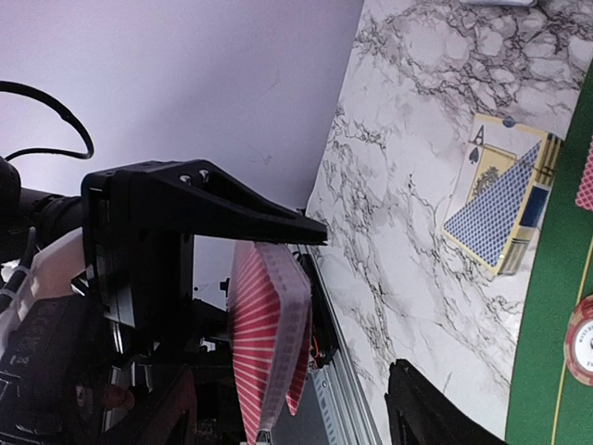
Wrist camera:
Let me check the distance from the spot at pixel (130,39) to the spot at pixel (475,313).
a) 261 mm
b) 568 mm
b)
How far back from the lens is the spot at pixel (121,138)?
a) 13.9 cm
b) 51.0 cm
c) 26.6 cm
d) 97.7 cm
b)
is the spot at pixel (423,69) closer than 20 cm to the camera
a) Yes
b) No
b)
